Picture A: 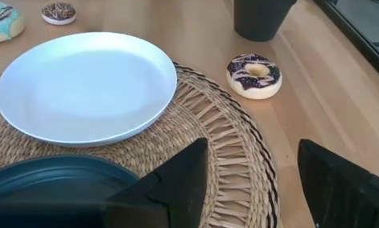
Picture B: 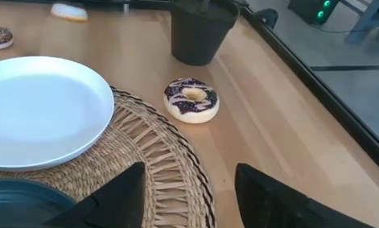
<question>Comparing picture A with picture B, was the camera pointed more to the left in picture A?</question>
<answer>yes</answer>
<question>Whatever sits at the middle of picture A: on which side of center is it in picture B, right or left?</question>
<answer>left</answer>
